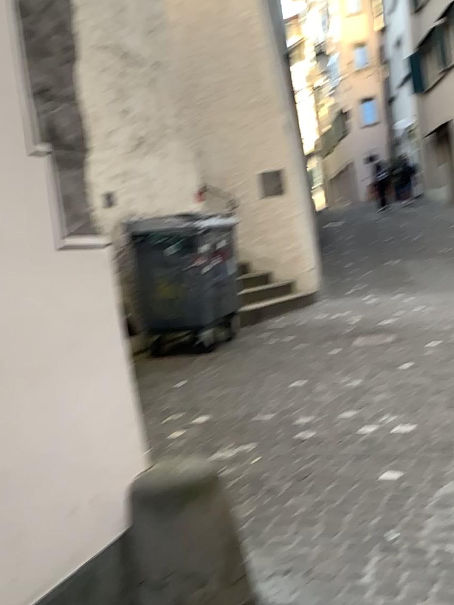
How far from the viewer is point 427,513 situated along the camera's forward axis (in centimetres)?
341

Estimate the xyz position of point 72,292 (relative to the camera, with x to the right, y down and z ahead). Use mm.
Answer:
(-466, -33, 2643)

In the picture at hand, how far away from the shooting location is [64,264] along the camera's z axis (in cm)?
262

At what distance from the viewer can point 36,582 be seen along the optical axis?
7.69ft

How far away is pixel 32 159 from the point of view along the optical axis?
2532 millimetres

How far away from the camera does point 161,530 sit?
8.65ft

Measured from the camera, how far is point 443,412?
4.83m

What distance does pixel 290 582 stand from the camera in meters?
2.96

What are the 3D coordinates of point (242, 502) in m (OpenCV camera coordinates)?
(0.07, 0.86, 3.82)

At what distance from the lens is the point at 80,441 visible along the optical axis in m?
2.59

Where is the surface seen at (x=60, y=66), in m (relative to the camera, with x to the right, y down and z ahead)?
(-0.53, -0.75, 2.71)

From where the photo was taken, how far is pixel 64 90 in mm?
2724
